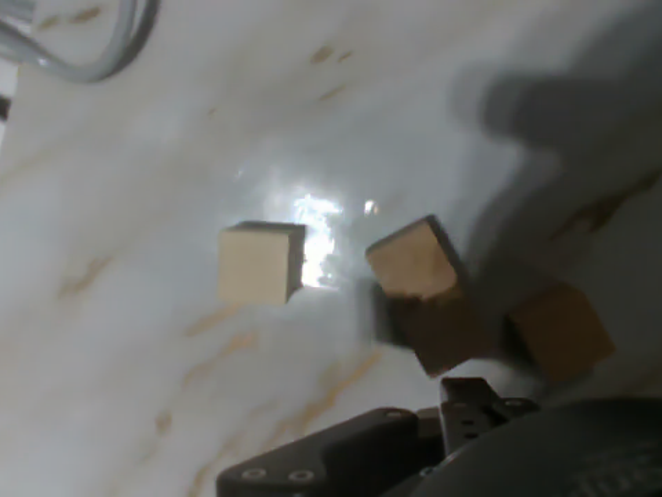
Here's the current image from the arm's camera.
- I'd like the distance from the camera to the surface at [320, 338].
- 29.4 centimeters
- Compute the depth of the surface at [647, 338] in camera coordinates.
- 28.1 centimeters
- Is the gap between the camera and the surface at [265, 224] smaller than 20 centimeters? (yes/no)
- no
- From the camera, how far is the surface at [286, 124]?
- 28.6 centimeters
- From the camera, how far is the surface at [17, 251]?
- 30.2 centimeters
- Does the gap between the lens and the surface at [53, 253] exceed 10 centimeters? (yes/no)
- yes
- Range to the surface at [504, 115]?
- 27.7 centimeters
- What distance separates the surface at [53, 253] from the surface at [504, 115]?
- 21.8 centimeters
